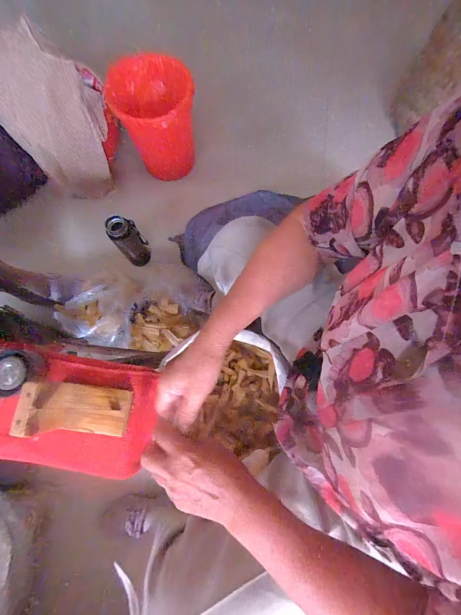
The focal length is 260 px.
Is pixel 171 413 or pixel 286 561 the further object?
pixel 171 413

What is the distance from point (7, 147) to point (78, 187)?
0.200 m

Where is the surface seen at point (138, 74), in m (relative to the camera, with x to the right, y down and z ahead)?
(-0.276, -0.699, 0.779)

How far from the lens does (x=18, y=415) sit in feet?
0.978

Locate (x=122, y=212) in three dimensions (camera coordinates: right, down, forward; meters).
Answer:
(-0.434, -0.384, 1.046)

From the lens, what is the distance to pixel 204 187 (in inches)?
43.54

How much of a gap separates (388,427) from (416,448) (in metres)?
0.020

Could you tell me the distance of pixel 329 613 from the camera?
0.229 meters

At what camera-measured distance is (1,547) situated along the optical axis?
560mm

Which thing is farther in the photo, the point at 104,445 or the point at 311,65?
the point at 311,65

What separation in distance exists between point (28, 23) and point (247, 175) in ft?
2.468

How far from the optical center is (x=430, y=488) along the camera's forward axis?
0.174 metres

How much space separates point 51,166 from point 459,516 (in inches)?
44.79

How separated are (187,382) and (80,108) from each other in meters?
0.876

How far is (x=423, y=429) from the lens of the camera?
0.583 ft

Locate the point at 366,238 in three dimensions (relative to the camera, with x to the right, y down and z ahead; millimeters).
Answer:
(147, -74, 281)

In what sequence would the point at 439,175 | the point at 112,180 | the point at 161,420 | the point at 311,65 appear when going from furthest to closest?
the point at 112,180, the point at 311,65, the point at 161,420, the point at 439,175

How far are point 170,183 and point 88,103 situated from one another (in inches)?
13.78

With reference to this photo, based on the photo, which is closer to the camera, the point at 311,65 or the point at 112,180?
the point at 311,65

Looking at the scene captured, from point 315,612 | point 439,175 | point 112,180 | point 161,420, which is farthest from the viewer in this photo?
point 112,180

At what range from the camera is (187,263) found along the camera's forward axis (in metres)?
0.873

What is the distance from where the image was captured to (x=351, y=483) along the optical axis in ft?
0.752

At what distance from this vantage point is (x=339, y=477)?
254 mm
